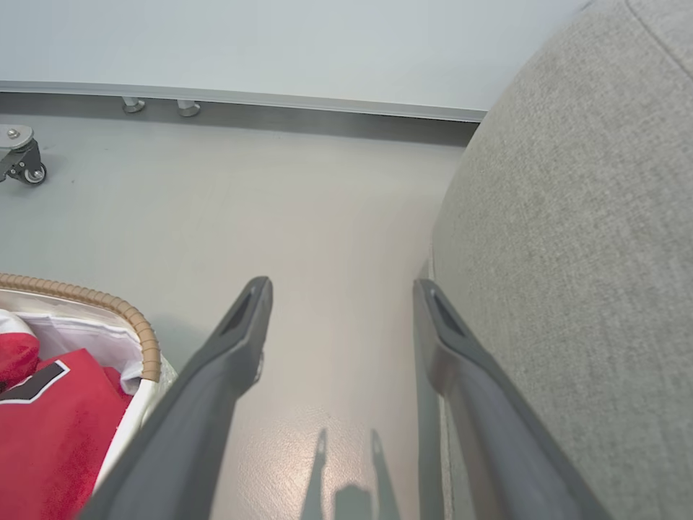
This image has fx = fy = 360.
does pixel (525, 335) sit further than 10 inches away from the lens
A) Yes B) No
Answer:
B)
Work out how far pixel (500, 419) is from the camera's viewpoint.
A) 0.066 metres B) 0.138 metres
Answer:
A)
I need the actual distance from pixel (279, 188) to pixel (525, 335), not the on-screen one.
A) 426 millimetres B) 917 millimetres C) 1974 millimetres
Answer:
A)
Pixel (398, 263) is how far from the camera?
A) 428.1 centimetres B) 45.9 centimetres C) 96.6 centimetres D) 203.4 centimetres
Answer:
B)
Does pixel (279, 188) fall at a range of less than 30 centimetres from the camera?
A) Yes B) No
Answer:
B)
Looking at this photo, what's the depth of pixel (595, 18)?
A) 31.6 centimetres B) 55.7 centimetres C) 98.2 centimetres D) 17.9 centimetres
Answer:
D)
